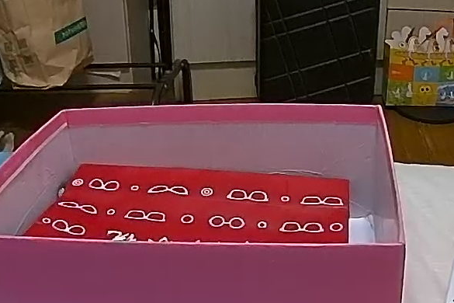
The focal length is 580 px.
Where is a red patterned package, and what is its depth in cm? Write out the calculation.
Pixel: (200, 212)
Opposite edges: (53, 200), (349, 212)
Span in the image = √((349 - 53)² + (212 - 200)²) = 296 px
True span ≈ 25.0 cm
Distance from the camera = focal length · true span / span in the image = 580 · 25.0 / 296 = 49.0 cm
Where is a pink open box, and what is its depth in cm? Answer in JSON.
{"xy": [192, 301], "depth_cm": 31.5}
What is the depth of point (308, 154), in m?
0.49
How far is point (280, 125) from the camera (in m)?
0.48
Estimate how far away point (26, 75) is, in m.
1.50
